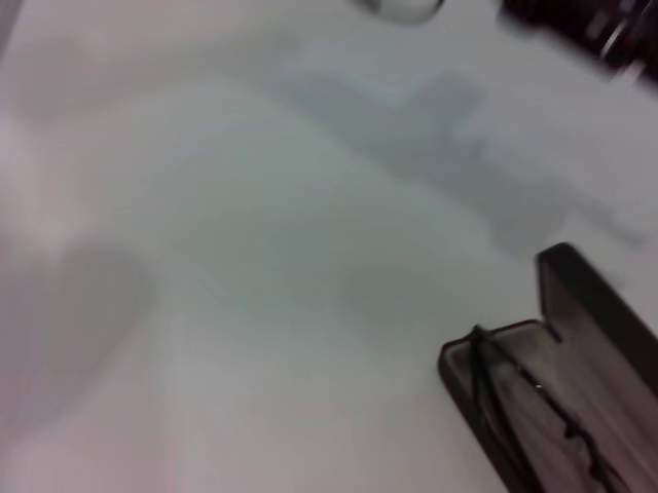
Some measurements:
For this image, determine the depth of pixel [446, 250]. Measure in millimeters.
392 mm.
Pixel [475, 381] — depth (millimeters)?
319 mm.
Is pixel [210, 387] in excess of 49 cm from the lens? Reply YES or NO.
NO.
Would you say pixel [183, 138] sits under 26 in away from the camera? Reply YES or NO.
YES.
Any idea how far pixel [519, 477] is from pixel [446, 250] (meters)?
0.147 m.
